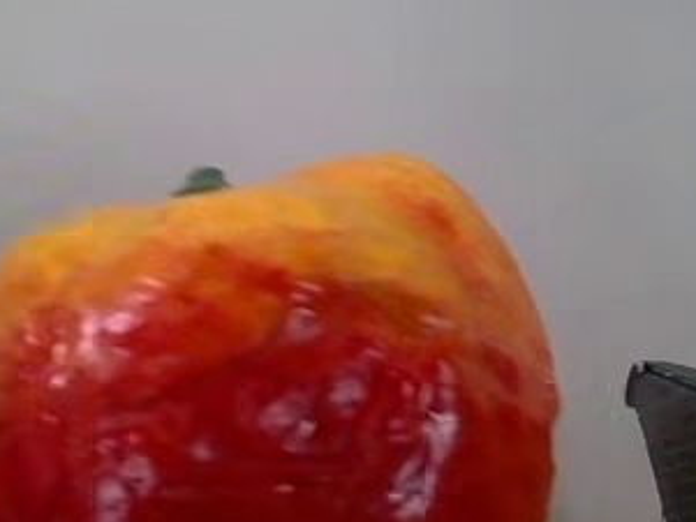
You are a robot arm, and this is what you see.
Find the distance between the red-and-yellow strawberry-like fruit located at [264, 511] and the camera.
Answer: 0.061 m
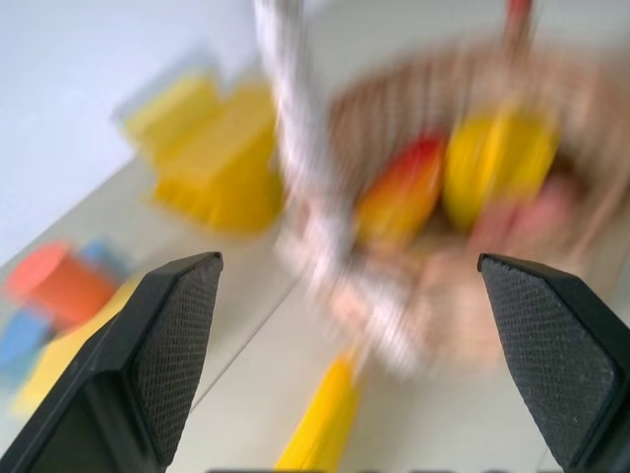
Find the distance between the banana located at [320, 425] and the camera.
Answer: 0.206 m
